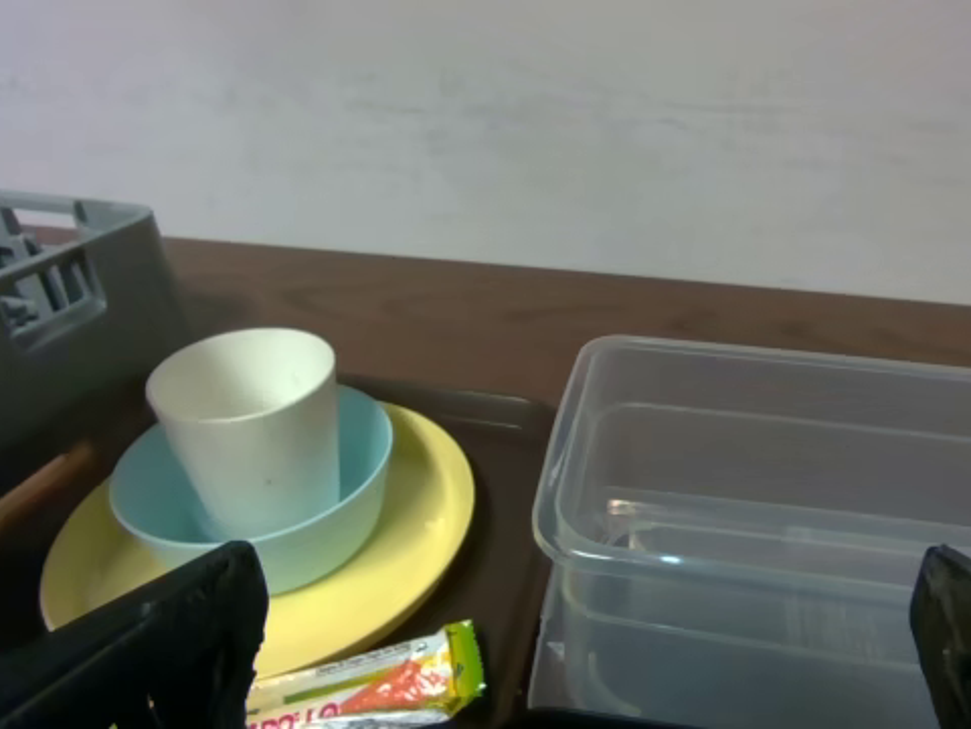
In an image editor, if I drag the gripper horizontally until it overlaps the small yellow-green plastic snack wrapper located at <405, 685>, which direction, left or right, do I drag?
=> left
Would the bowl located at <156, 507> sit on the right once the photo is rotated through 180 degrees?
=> yes
